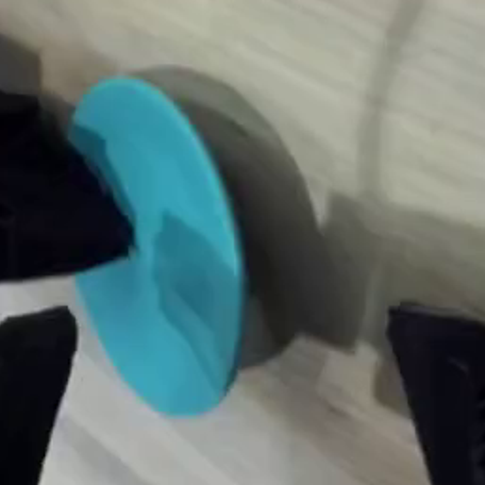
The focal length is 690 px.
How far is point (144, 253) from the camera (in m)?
0.24
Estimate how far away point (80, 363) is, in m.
0.32
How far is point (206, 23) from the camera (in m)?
0.21
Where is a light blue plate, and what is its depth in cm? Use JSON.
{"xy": [163, 295], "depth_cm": 24.0}
